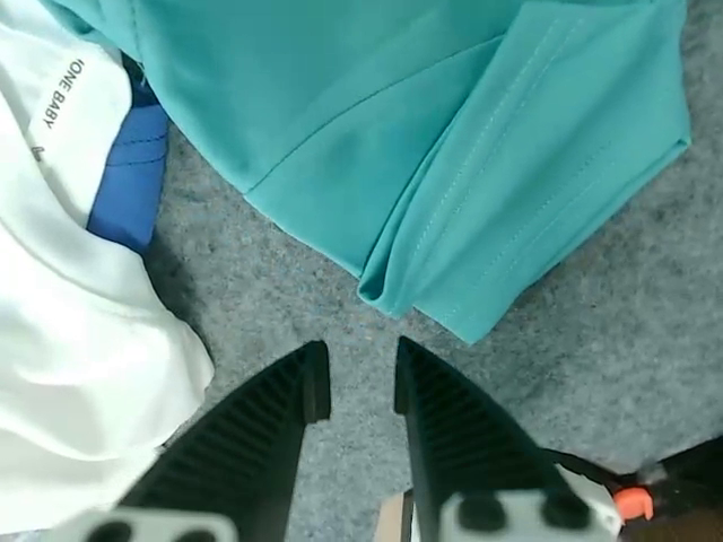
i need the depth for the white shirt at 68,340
About 16.8 cm.

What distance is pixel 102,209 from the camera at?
About 17.2 cm.

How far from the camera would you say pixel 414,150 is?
About 17.4 cm.

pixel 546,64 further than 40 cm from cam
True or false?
False.

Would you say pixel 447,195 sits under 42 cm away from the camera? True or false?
True.

